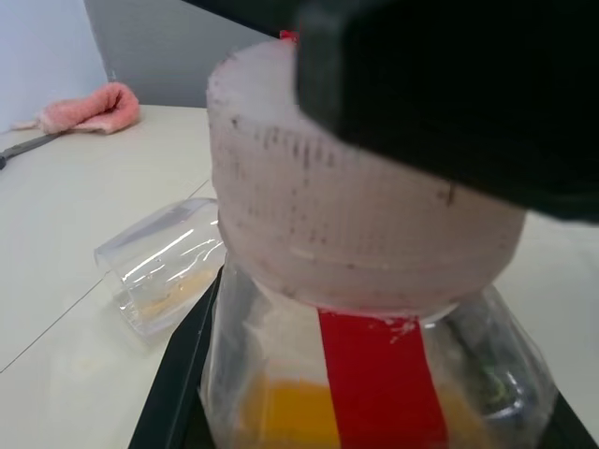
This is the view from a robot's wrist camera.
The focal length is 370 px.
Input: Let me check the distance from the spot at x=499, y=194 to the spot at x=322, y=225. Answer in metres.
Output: 0.032
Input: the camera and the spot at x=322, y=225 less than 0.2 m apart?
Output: Yes
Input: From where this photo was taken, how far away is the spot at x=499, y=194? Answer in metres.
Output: 0.064
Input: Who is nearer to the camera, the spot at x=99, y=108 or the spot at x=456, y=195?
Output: spot at x=456, y=195
